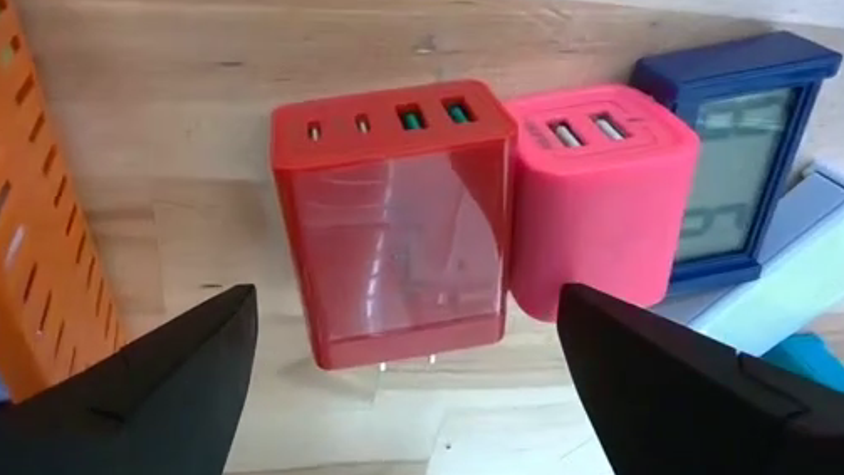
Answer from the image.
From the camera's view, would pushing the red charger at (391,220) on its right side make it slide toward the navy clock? no
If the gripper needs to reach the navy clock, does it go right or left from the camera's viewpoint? right
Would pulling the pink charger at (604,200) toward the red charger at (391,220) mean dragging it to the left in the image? yes
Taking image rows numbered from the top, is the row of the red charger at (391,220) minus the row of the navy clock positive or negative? positive
